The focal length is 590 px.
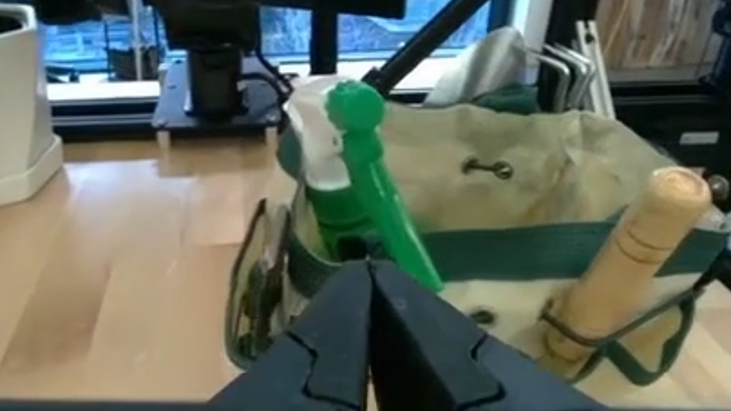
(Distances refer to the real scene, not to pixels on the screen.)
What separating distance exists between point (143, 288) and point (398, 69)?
344 mm

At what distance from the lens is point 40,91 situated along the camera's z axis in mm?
458

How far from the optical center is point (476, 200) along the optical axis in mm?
314

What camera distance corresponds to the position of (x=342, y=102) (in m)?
0.176

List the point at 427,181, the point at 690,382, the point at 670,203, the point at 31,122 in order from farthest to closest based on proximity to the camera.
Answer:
the point at 31,122 → the point at 690,382 → the point at 427,181 → the point at 670,203

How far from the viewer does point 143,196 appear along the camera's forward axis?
0.490 meters

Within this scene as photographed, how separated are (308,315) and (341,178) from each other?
150mm

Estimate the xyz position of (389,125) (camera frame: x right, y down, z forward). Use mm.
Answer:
(12, -42, 308)

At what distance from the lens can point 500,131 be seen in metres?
0.300

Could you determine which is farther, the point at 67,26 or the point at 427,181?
the point at 67,26

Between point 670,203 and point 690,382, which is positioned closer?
point 670,203

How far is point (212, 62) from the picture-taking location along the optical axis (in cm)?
56.1

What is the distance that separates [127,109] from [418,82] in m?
0.331

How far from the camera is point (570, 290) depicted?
8.77 inches

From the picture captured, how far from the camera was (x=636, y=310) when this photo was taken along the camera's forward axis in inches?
8.67

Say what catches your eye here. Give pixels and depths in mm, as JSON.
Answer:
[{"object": "green spray bottle", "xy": [362, 196], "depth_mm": 198}]

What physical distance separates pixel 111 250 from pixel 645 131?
1.924 feet

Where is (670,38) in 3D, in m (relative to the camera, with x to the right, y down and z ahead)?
(1.684, -0.928, 3.373)
